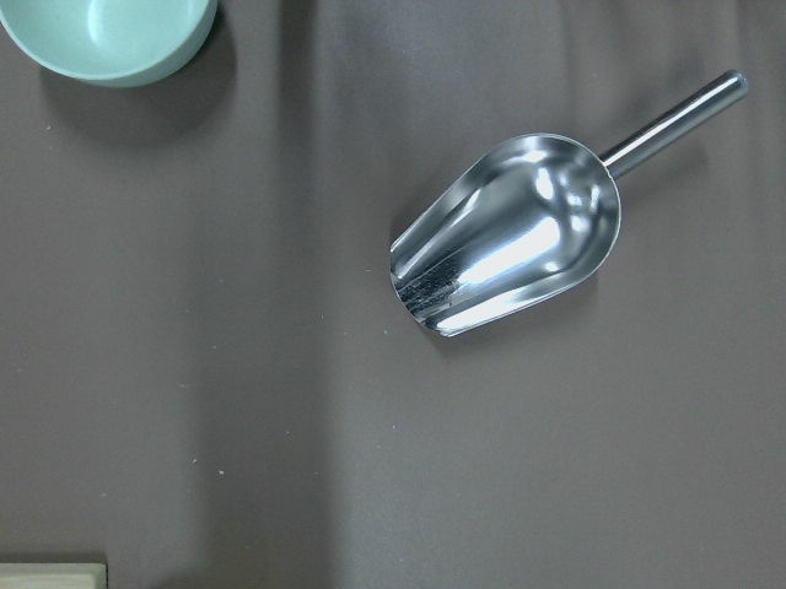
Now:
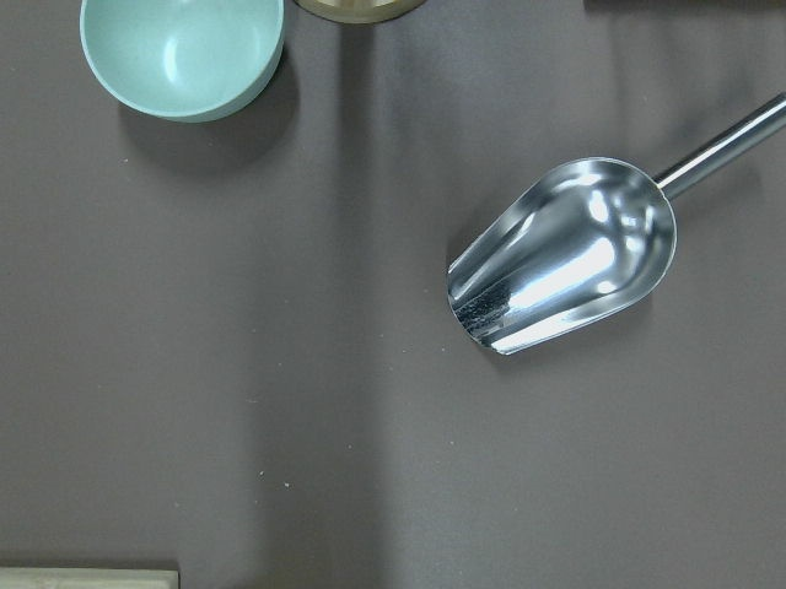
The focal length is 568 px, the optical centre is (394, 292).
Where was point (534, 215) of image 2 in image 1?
[480, 192]
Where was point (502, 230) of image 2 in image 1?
[447, 207]
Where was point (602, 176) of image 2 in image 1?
[548, 153]
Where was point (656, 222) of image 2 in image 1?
[601, 202]
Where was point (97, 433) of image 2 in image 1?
[17, 420]
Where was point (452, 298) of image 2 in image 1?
[395, 277]
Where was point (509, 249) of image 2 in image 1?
[453, 227]
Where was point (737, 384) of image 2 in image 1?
[680, 366]
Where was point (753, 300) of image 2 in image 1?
[697, 281]
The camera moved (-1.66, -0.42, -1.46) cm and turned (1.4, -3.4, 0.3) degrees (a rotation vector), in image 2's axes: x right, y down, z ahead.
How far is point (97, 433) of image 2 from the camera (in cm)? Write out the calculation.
Same point in image 1: (17, 420)
Lens distortion: small
With the camera's turn undone = (17, 420) rotated by (-1.4, 3.4, -0.3) degrees = (62, 432)
Parallax in x = 62 - 97 = -35 px
Pixels from centre = 62 - 394 = -332 px
Depth = (focal length * move right - pixels from centre * move ahead) / parallax = (568 * (-1.66) - (-332) * (-1.46)) / (-35) = (-942.88 - 484.72) / (-35) = -1427.6 / (-35) = 40.8 cm
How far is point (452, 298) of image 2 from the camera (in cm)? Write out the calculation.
Same point in image 1: (395, 277)
Lens distortion: small
With the camera's turn undone = (395, 277) rotated by (-1.4, 3.4, -0.3) degrees = (429, 291)
Parallax in x = 429 - 452 = -23 px
Pixels from centre = 429 - 394 = 35 px
Depth = (focal length * move right - pixels from centre * move ahead) / parallax = (568 * (-1.66) - 35 * (-1.46)) / (-23) = (-942.88 - (-51.1)) / (-23) = -891.78 / (-23) = 38.8 cm
